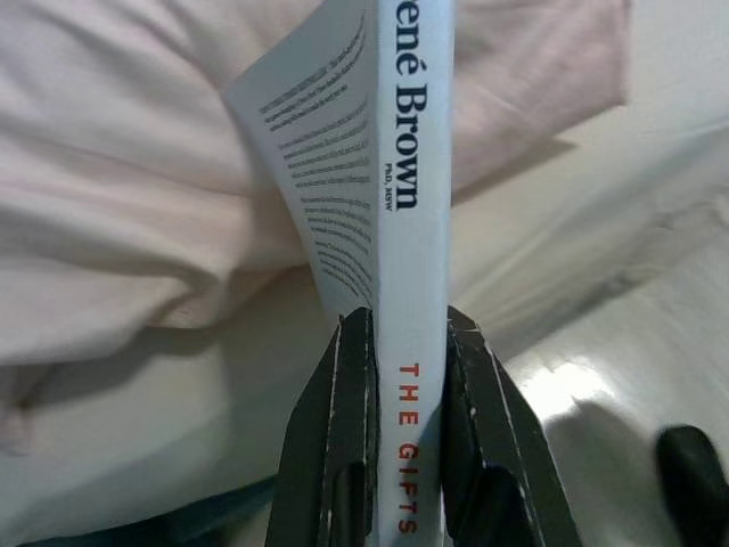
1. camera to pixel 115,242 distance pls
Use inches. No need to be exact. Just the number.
7
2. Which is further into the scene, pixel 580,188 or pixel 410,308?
pixel 580,188
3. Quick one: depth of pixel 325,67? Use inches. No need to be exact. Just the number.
4
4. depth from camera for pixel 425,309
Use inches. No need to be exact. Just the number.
3
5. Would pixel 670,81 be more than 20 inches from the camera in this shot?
no
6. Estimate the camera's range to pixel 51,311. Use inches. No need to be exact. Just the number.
8
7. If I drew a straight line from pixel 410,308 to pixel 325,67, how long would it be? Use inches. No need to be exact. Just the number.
3
